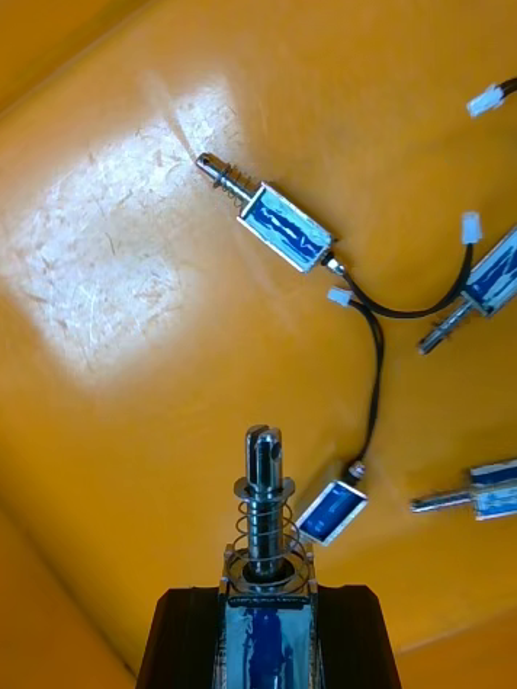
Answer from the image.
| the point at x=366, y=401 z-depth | 0.215 meters |
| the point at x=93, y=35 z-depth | 0.186 meters |
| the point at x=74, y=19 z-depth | 0.175 meters |
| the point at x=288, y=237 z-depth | 0.188 meters |
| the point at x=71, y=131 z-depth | 0.200 meters |
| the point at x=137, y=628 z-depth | 0.261 meters |
